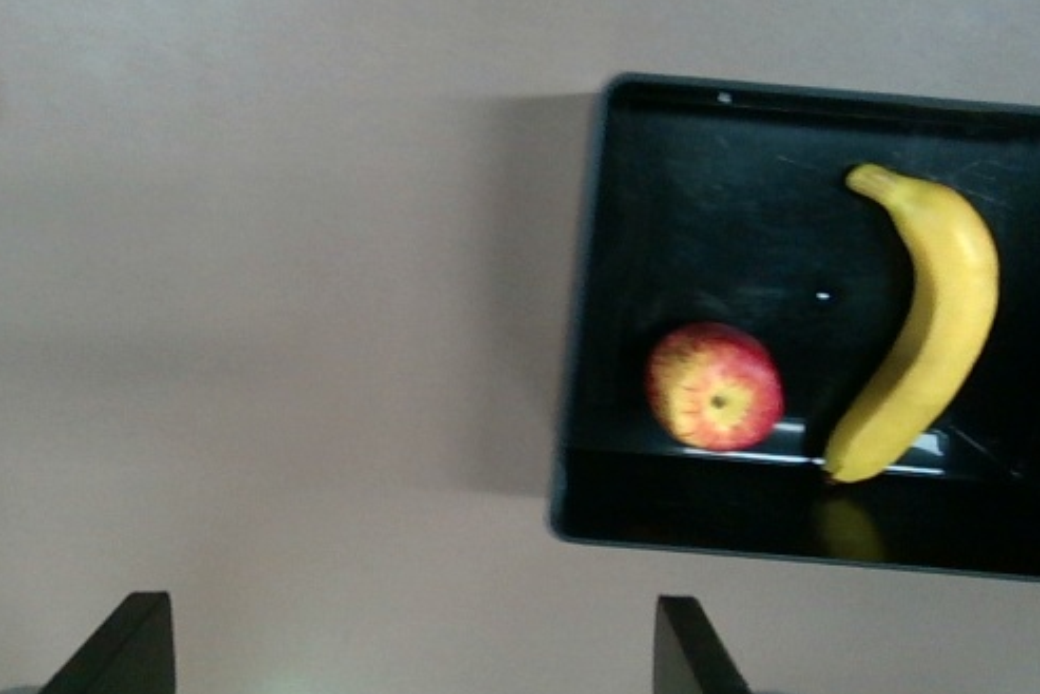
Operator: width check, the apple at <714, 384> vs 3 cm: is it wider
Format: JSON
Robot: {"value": true}
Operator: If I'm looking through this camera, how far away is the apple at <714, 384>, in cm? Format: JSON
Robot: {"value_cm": 44.1}
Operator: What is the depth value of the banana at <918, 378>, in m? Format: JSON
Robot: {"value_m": 0.462}
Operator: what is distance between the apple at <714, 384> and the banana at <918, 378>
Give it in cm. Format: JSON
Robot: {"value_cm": 12.5}
